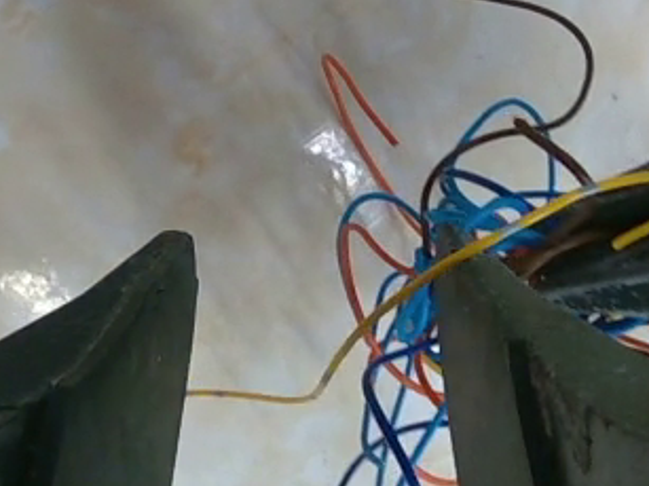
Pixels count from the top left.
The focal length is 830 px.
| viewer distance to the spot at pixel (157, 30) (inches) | 8.5 |
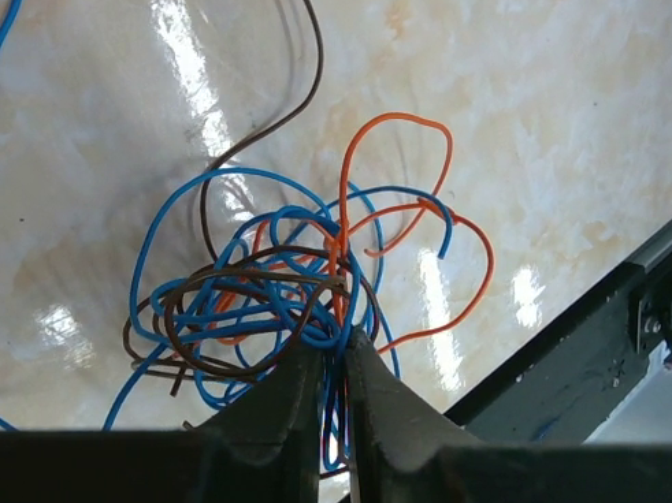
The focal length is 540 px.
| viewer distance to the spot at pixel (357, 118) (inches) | 8.3 |
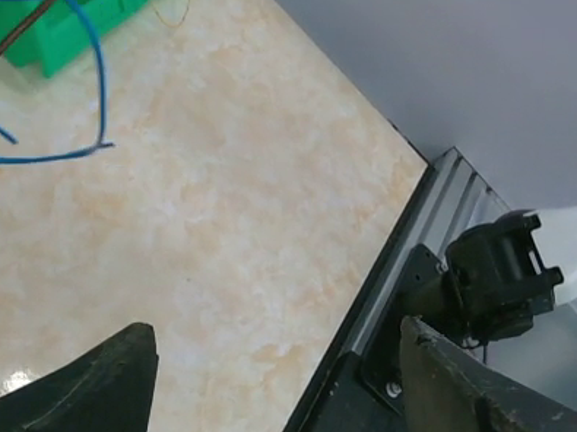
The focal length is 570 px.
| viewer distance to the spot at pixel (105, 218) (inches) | 16.2 |
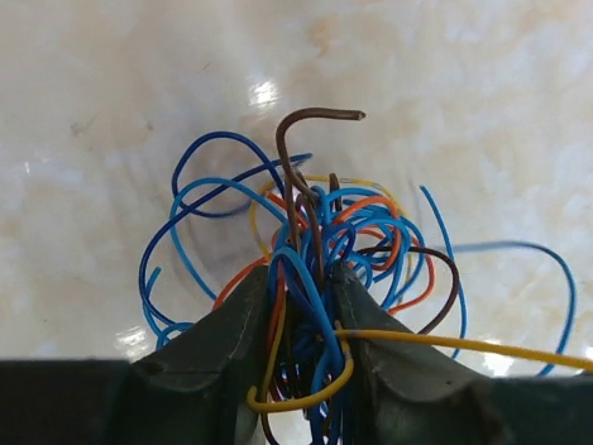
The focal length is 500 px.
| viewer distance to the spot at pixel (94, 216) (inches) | 6.6 |
